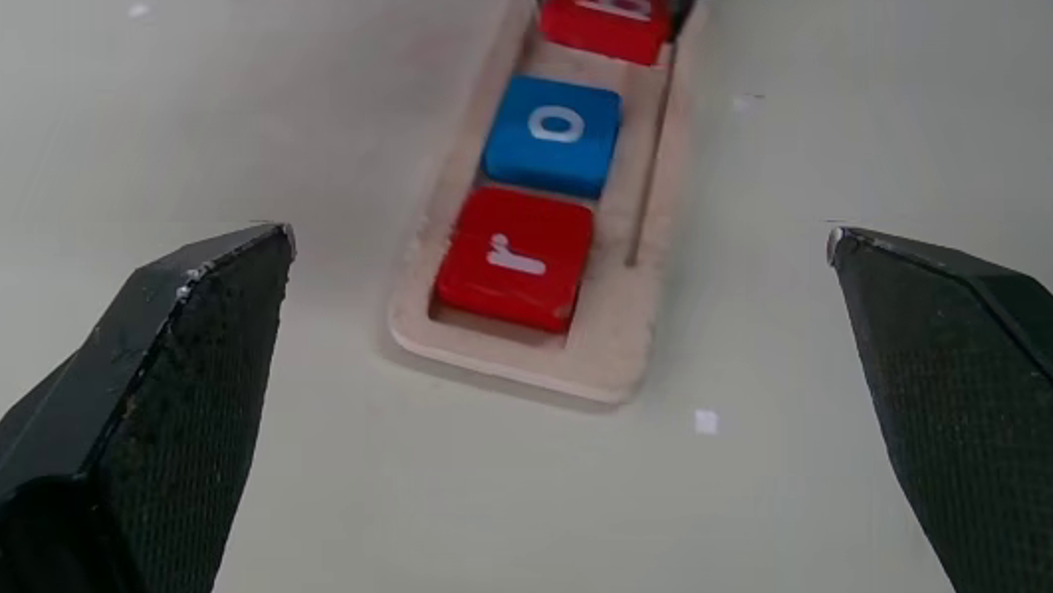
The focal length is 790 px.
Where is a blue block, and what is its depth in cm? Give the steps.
Pixel: (552, 141)
Endpoints: (494, 125), (613, 147)
Apparent size = √((613 - 494)² + (147 - 125)²) = 121 px
Actual size ≈ 3.0 cm
Distance = focal length · actual size / apparent size = 790 · 3.0 / 121 = 19.6 cm
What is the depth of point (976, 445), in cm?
7.3
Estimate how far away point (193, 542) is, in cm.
7.1
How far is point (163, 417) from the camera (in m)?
0.07
